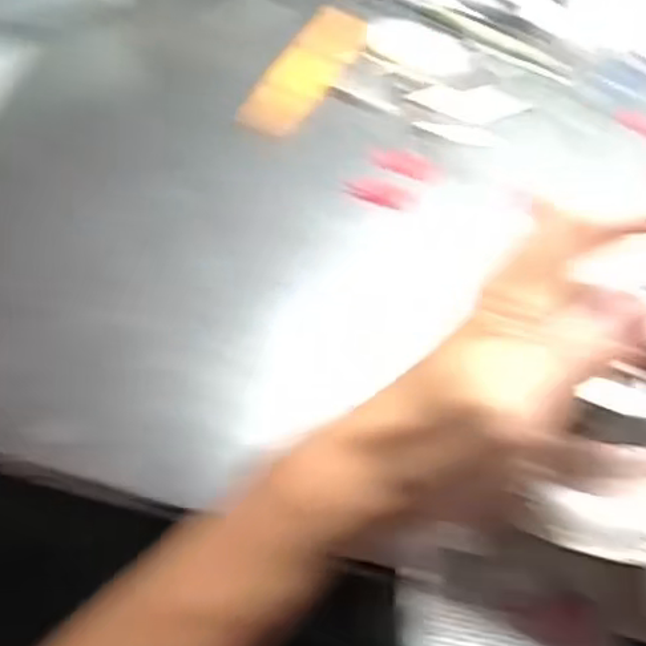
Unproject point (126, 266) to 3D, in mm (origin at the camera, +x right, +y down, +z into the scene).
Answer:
(-101, -29, 413)

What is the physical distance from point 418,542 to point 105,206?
0.244m

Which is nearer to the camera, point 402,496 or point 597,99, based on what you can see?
point 402,496

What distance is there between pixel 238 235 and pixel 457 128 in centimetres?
13.3

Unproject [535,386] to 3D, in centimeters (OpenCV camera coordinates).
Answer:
(6.4, 1.9, 23.6)

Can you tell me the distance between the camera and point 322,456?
249mm

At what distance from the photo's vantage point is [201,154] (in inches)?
17.34

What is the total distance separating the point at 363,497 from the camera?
0.246 m

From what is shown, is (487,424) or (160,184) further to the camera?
(160,184)

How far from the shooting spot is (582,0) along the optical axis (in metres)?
0.516

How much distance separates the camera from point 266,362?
0.386 metres

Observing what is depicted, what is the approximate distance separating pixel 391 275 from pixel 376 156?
0.073 metres

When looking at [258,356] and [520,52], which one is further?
[520,52]

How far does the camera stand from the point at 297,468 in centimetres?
25.1

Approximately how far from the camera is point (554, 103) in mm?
458

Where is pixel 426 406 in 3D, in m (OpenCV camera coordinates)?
(0.032, 0.026, 0.243)

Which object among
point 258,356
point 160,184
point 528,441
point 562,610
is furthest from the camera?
point 160,184

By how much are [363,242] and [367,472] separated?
183 millimetres

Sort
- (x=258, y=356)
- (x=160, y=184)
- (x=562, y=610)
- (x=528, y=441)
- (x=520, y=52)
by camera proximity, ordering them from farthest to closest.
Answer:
(x=520, y=52), (x=160, y=184), (x=258, y=356), (x=562, y=610), (x=528, y=441)

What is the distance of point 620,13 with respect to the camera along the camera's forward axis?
510 millimetres

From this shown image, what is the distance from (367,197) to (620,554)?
0.234 meters

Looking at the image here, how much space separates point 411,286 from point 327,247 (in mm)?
50

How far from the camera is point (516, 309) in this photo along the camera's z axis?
244 mm
